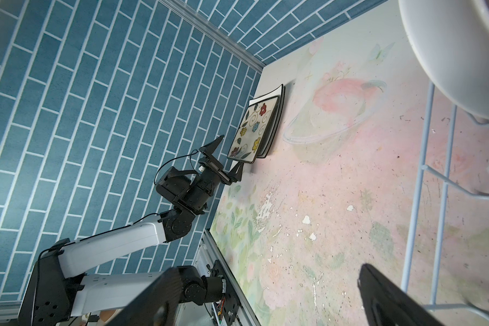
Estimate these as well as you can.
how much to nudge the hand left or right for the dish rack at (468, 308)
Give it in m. Right by 0.213 metres
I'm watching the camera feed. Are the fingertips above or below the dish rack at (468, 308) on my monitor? Above
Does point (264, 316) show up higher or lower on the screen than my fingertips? Lower
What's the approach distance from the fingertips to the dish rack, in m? 0.050 metres
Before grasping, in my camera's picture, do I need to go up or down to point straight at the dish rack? Down
